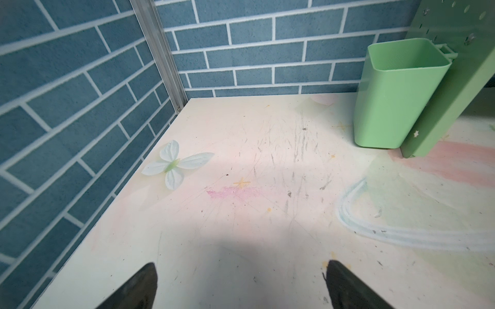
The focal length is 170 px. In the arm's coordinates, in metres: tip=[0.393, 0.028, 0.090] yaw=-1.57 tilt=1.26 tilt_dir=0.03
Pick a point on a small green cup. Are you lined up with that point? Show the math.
Small green cup: pixel (396, 93)
Spot straight below the gripper: (250, 304)
Offset right in the image ≈ 0.172 m
Offset up in the image ≈ 0.153 m
Image right, in the arm's axes = (cos(yaw), sin(yaw)) = (cos(-1.57), sin(-1.57)) = (0.001, -1.000)
Image up, in the arm's axes = (-sin(yaw), cos(yaw)) = (1.000, 0.001)
Move = offset right × image right + offset up × image up = 0.172 × (0.001, -1.000) + 0.153 × (1.000, 0.001) = (0.153, -0.172) m
Target = tip + move = (0.393, 0.028) + (0.153, -0.172) = (0.546, -0.144) m
Distance to move = √(0.153² + (-0.172)²) = 0.230 m
Lined up (within 0.02 m)? 0.230 ≥ 0.02, so no
